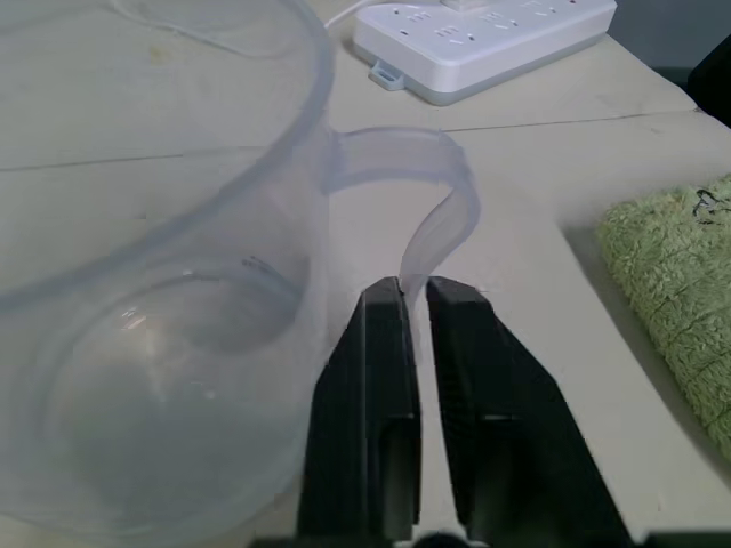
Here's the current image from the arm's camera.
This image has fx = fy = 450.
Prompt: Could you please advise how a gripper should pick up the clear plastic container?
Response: Grip its handle firmly but gently, and keep it level as you lift.

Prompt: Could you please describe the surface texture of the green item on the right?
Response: Fuzzy and bumpy

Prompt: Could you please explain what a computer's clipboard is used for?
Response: It temporarily holds text or files that you copy or cut so that you can paste them elsewhere.

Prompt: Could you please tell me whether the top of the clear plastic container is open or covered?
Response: The top of the container is open, with no lid on it.

Prompt: Is the spot at column 412, row 91 further back in the scene than the spot at column 521, row 265? Yes or no?
Response: Yes

Prompt: How far does the camera sit from the rectangular power strip at column 486, row 27 in centimetres?
Response: 29.6

